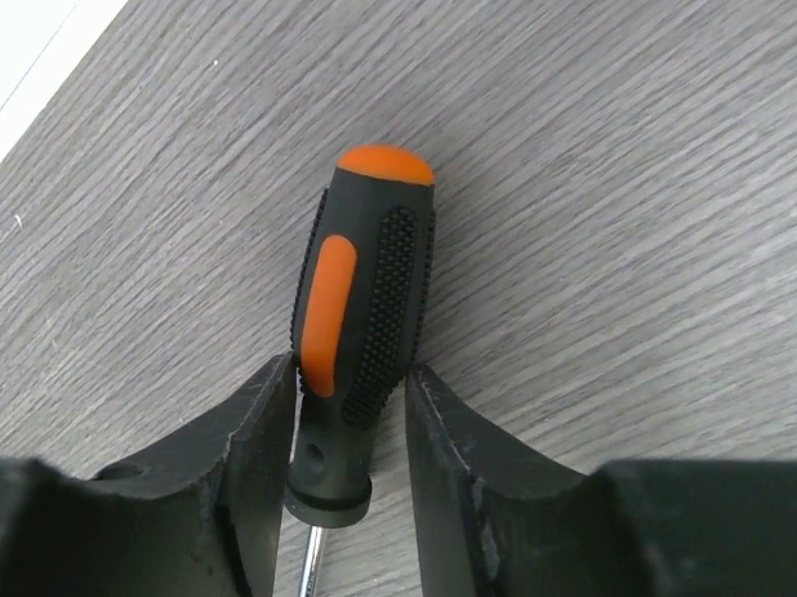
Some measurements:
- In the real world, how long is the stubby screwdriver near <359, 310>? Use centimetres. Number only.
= 9.8
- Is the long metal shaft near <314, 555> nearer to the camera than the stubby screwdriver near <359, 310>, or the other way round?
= stubby screwdriver
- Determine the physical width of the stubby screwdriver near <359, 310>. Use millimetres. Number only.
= 31
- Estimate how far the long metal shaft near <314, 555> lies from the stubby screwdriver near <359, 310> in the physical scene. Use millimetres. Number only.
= 90
